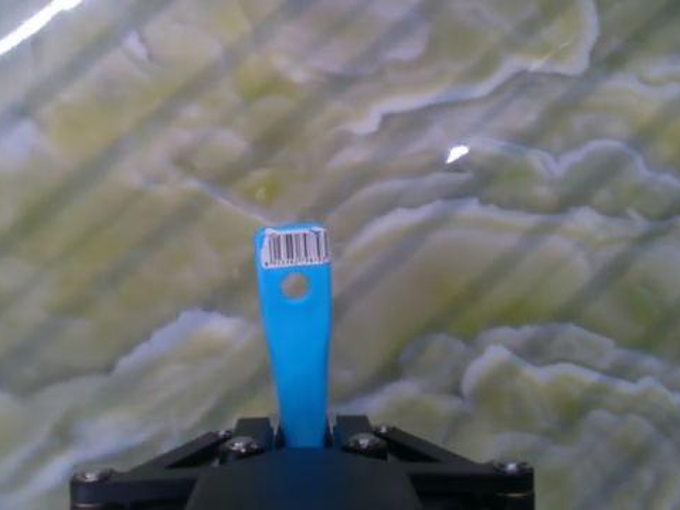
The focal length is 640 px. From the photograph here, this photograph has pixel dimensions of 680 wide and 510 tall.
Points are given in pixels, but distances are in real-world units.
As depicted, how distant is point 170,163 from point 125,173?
2.1cm

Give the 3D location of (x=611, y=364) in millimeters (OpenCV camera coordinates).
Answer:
(137, 55, 330)

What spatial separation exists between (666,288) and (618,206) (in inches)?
1.95

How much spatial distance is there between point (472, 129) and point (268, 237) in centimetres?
19.7

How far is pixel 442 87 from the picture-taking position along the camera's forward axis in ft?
1.027

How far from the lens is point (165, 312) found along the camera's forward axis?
0.289 m

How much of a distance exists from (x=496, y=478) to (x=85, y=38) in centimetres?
25.5

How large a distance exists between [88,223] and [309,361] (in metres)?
0.175

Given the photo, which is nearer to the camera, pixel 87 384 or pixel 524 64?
pixel 87 384

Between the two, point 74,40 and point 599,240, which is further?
point 599,240

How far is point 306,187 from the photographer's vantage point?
301 millimetres

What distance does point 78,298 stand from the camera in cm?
28.2

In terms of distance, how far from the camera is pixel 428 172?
31.2cm

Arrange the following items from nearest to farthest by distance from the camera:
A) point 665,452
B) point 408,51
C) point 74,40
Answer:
1. point 74,40
2. point 408,51
3. point 665,452

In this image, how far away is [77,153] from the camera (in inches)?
11.09

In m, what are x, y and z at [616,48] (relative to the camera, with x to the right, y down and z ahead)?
(0.140, -0.104, 0.329)

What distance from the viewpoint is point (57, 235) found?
0.920 feet

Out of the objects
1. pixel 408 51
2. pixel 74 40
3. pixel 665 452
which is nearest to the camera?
pixel 74 40

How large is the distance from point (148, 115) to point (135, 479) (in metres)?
0.206

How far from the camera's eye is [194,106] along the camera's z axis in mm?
291

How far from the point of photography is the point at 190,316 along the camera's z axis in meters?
0.292

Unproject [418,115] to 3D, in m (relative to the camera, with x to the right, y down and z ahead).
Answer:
(0.038, -0.068, 0.311)

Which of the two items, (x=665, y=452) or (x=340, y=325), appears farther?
(x=665, y=452)
